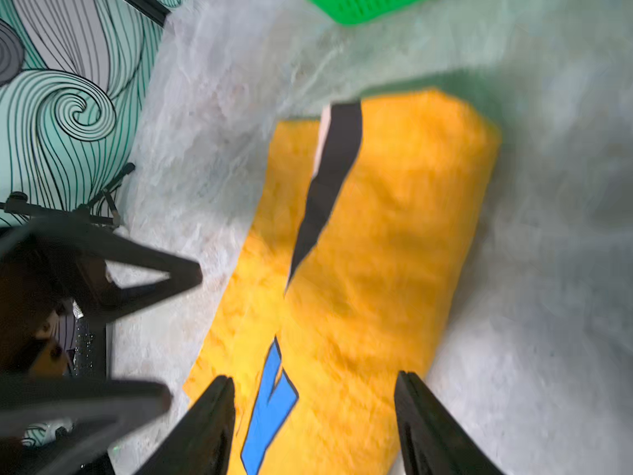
### please estimate depth for point (364, 66)
In millimeters, please. Roughly is fine.
206 mm.

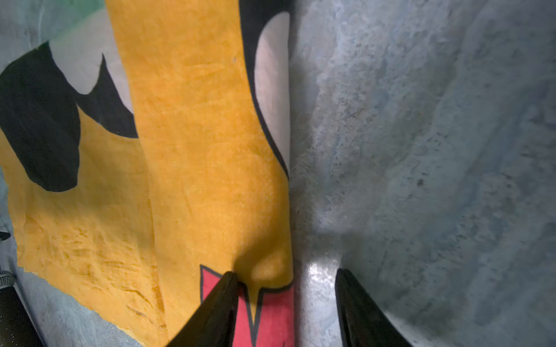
### please estimate depth for point (252, 40)
In millimeters, please. Roughly is fine.
75 mm.

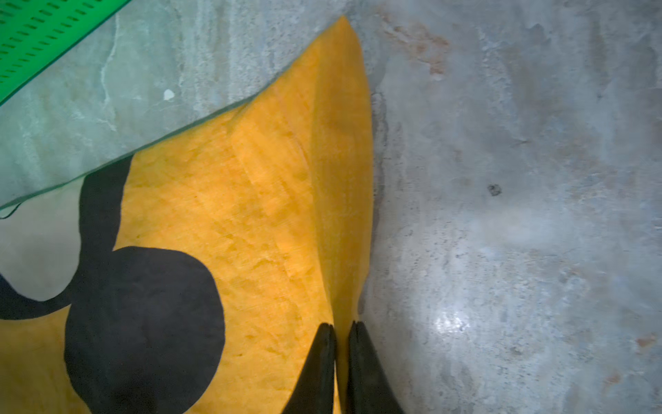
### please estimate depth for point (457, 83)
In millimeters, please. Roughly is fine.
136 mm.

